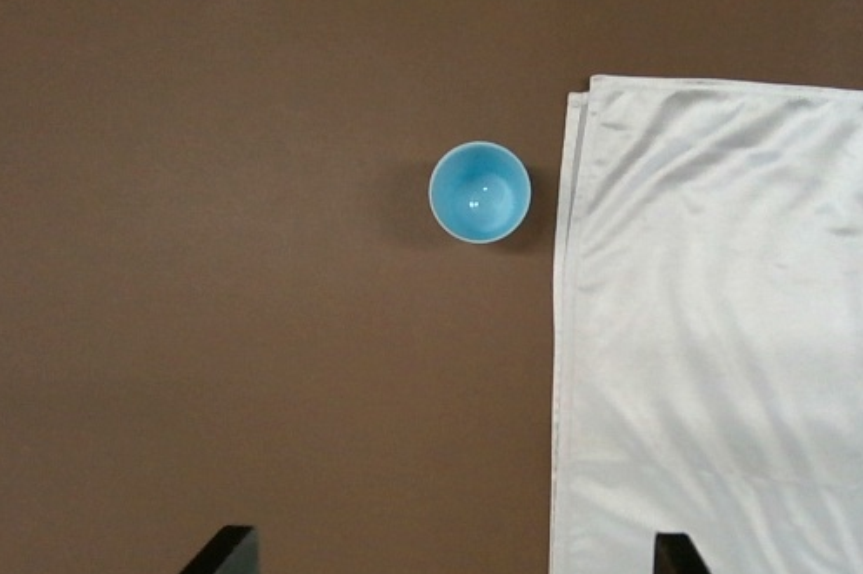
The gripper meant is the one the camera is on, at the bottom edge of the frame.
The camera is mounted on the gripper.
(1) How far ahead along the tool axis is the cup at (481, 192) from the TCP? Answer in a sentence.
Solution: For the fingertips to be even with the cup at (481, 192), the arm must advance 431 mm.
